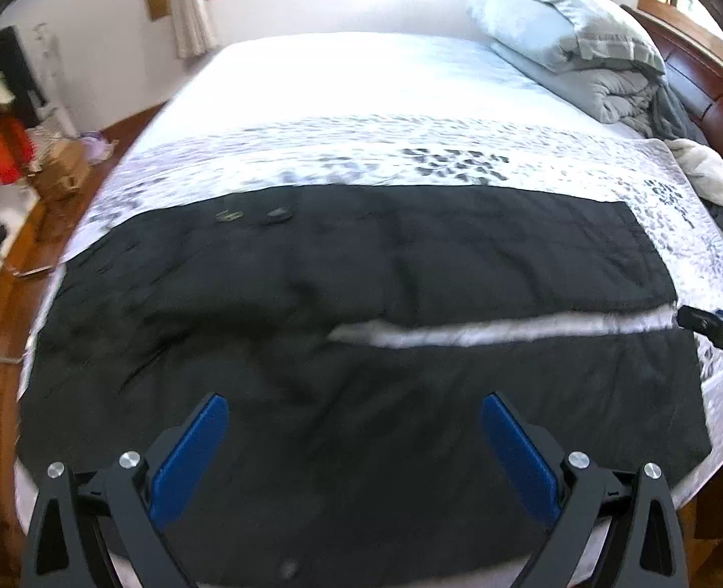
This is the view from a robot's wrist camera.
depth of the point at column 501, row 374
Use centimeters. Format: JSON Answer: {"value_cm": 23.8}
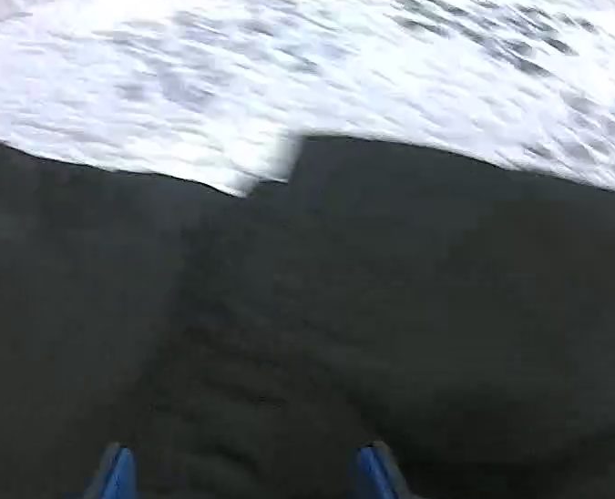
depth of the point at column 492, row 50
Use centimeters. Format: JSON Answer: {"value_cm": 39.9}
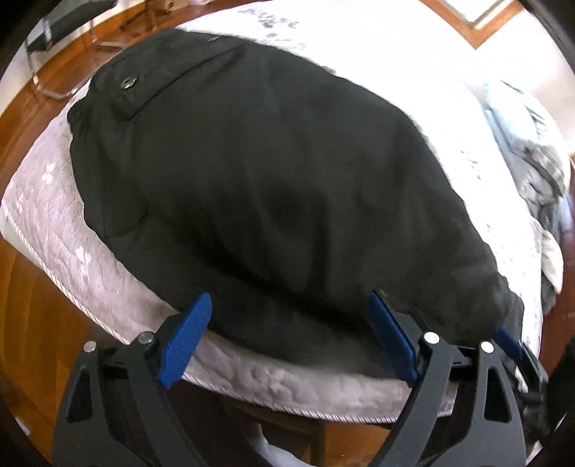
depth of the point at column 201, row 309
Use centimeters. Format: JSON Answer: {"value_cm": 9.6}
